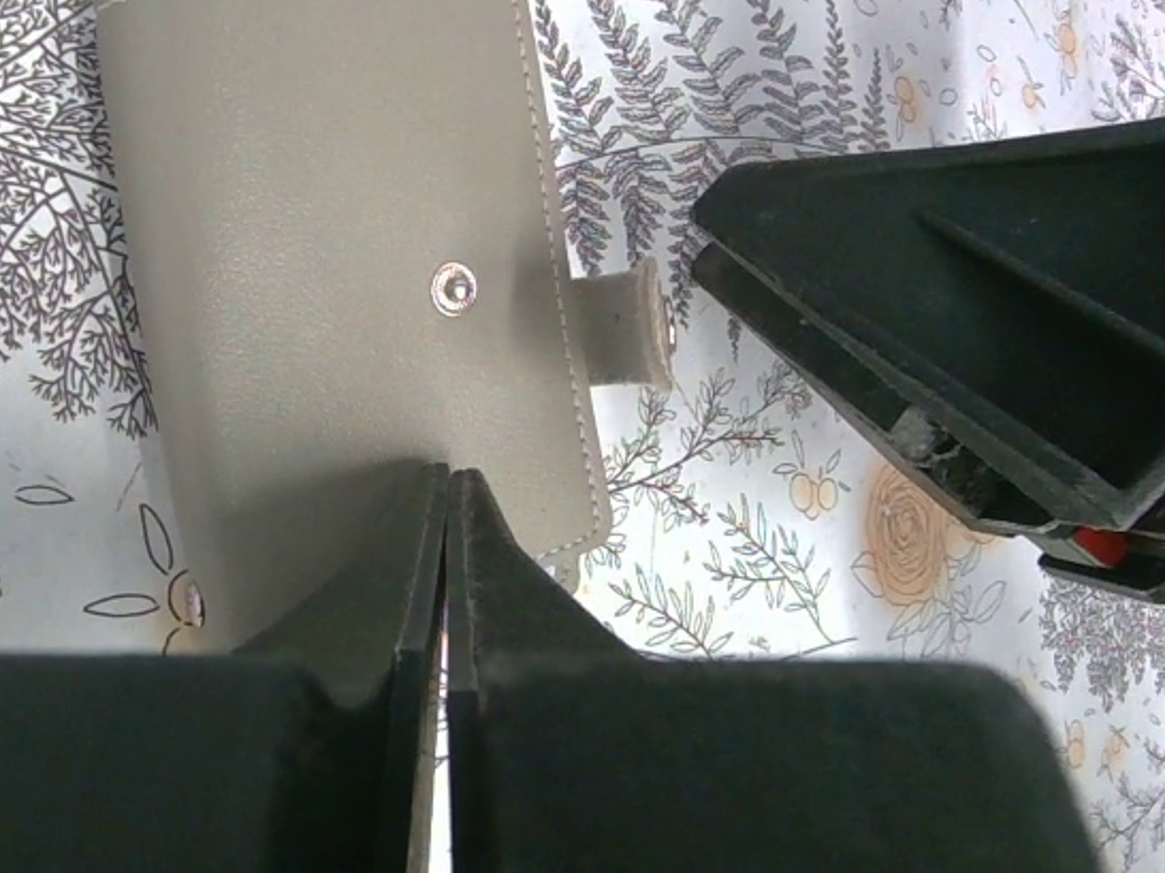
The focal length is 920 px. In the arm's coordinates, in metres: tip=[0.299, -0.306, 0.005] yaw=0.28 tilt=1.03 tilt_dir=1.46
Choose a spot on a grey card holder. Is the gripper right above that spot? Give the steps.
Grey card holder: at (365, 327)
Where the gripper would land: (401, 480)
Offset right in the picture ≈ -0.014 m
Offset up in the picture ≈ 0.025 m
Picture right, in the arm's axes = (cos(yaw), sin(yaw)) = (cos(0.28), sin(0.28)) = (0.961, 0.276)
Picture up, in the arm's axes = (-sin(yaw), cos(yaw)) = (-0.276, 0.961)
Move = offset right × picture right + offset up × picture up = -0.014 × (0.961, 0.276) + 0.025 × (-0.276, 0.961) = (-0.020, 0.020) m
Target = tip + move = (0.299, -0.306) + (-0.020, 0.020) = (0.279, -0.286) m
Length of the move = √((-0.020)² + 0.020²) = 0.028 m
Lined up (within 0.02 m)? 0.028 ≥ 0.02, so no
